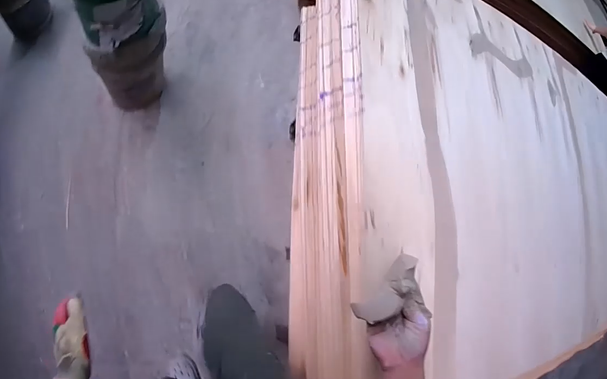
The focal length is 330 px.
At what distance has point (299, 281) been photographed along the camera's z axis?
84.0cm

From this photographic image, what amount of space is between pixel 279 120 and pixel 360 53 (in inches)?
33.20

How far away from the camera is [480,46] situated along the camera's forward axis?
85.0cm

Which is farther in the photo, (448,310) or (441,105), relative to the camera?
(441,105)

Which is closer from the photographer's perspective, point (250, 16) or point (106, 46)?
point (106, 46)

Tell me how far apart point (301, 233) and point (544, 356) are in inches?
34.15

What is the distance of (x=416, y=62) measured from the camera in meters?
0.738

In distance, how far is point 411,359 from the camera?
0.408 metres

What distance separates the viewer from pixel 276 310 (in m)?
1.329

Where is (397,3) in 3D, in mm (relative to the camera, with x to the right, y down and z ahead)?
(230, -496, 755)

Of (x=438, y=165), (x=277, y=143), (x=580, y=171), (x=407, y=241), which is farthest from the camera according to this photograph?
(x=277, y=143)

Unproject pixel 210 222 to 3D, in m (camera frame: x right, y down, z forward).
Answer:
(-0.374, 0.125, 1.294)

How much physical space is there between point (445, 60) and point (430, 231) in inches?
18.02

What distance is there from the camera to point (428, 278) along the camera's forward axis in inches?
25.60

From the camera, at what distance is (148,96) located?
1235 mm

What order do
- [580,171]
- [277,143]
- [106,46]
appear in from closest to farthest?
[106,46]
[580,171]
[277,143]

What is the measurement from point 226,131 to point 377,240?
3.146 feet

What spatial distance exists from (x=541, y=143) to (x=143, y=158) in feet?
4.836

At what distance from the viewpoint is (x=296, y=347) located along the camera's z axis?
33.27 inches

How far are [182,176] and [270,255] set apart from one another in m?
0.490

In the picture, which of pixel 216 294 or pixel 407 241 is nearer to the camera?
pixel 407 241

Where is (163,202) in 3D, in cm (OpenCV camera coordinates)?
(-55.4, 4.1, 123.4)

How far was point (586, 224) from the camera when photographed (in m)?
0.923
